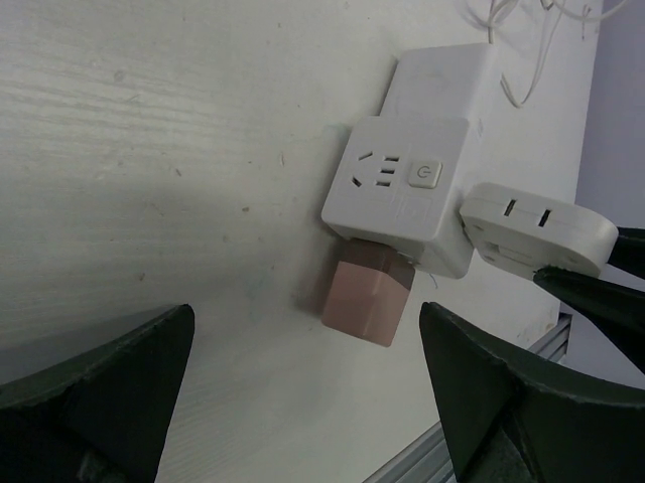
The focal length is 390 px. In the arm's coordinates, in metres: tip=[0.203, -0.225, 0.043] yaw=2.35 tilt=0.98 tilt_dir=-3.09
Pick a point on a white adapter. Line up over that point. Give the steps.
White adapter: at (522, 231)
Going straight down, the gripper lands at: (248, 288)
Error right in the picture ≈ 0.058 m
Error up in the picture ≈ 0.030 m
Picture right, in the arm's axes = (cos(yaw), sin(yaw)) = (cos(2.35), sin(2.35)) = (-0.703, 0.711)
Picture up, in the arm's axes = (-sin(yaw), cos(yaw)) = (-0.711, -0.703)
Move = error right × picture right + error up × picture up = 0.058 × (-0.703, 0.711) + 0.030 × (-0.711, -0.703) = (-0.062, 0.020) m
New position = tip + move = (0.203, -0.225) + (-0.062, 0.020) = (0.141, -0.205) m
Length of the move = √((-0.062)² + 0.020²) = 0.065 m
Lined up to begin with (within 0.02 m)? 0.065 ≥ 0.02, so no
